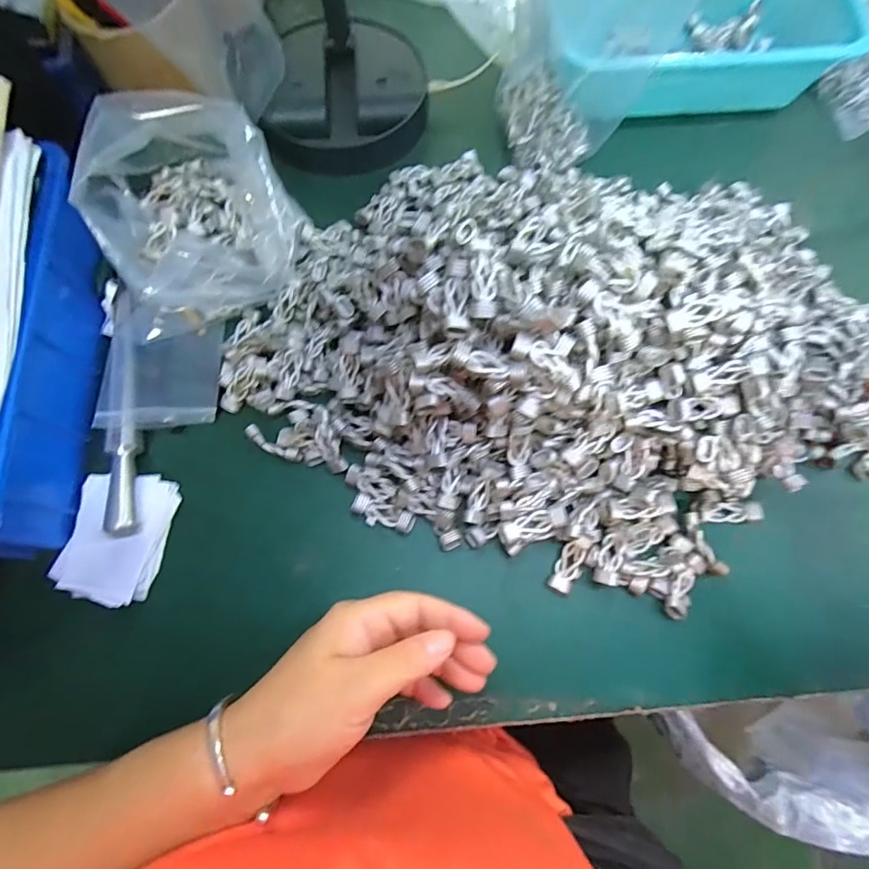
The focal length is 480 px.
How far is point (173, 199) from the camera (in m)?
0.30
